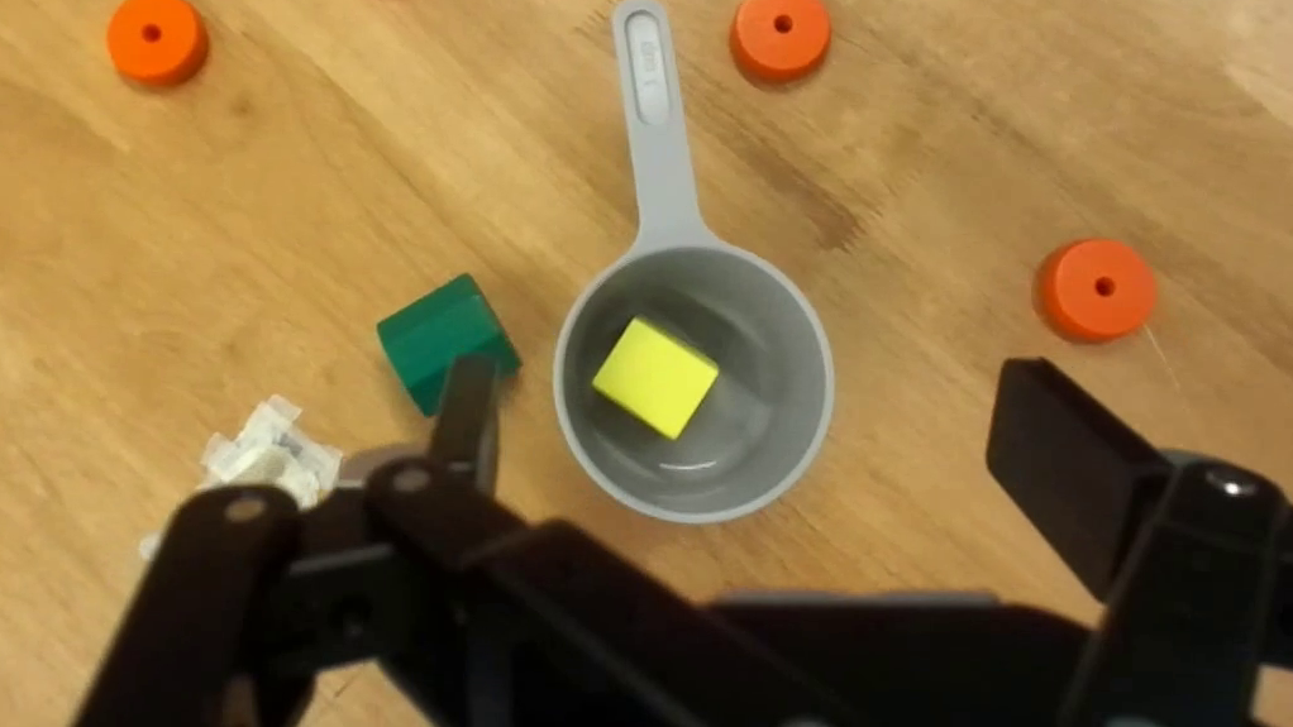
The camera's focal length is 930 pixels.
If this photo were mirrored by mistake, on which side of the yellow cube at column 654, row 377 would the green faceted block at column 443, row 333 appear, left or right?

right

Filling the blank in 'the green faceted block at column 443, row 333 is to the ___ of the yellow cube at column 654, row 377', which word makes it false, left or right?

right

